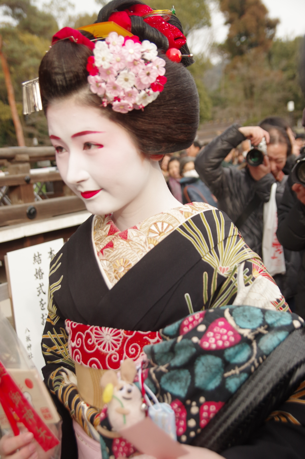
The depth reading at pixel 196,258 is ninety-five centimetres.
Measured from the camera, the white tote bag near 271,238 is one hundred seventy-six centimetres away.
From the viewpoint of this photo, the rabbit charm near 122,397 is seventy-six centimetres away.
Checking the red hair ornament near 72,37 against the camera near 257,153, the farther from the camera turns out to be the camera.
